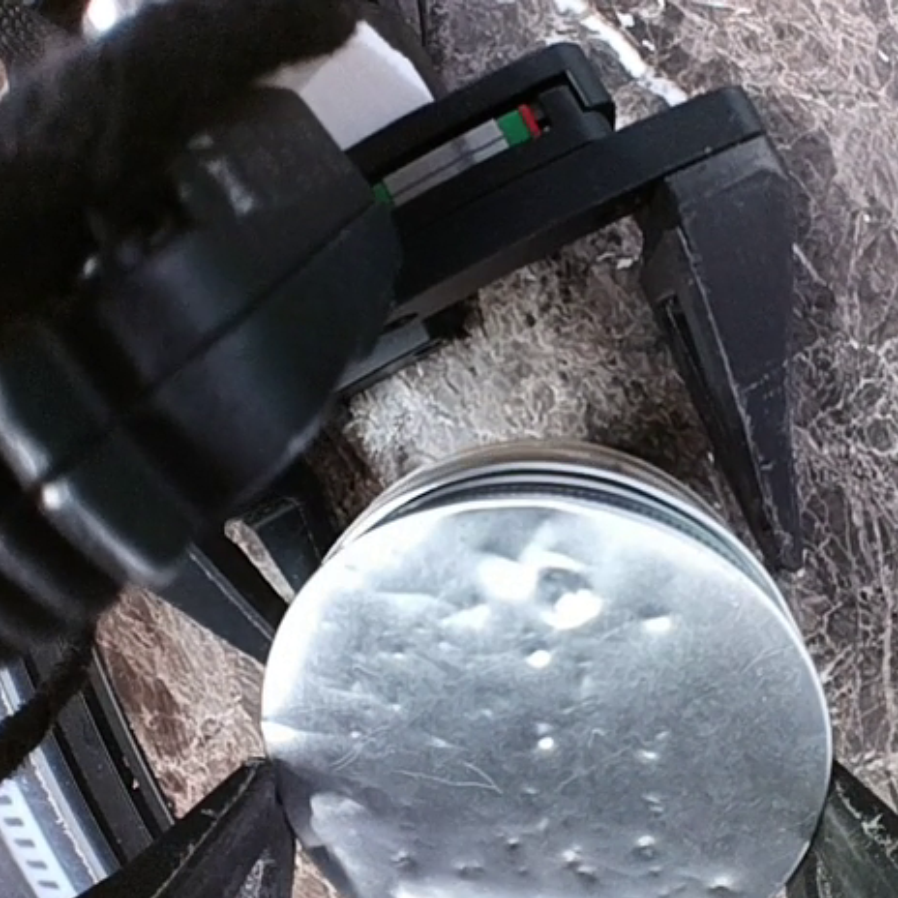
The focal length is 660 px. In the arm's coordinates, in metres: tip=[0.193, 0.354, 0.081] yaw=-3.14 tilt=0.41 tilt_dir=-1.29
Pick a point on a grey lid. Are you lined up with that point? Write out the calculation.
Grey lid: pixel (542, 707)
Spot straight below the gripper: (537, 802)
Error right in the picture ≈ 0.002 m
Error up in the picture ≈ 0.021 m
Picture right, in the arm's axes = (cos(yaw), sin(yaw)) = (cos(-3.14), sin(-3.14)) = (-1.000, -0.002)
Picture up, in the arm's axes = (-sin(yaw), cos(yaw)) = (0.002, -1.000)
Move = error right × picture right + error up × picture up = 0.002 × (-1.000, -0.002) + 0.021 × (0.002, -1.000) = (-0.002, -0.021) m
Target = tip + move = (0.193, 0.354) + (-0.002, -0.021) = (0.191, 0.333) m
Distance to move = √((-0.002)² + (-0.021)²) = 0.021 m
Lined up (within 0.02 m)? 0.021 ≥ 0.02, so no
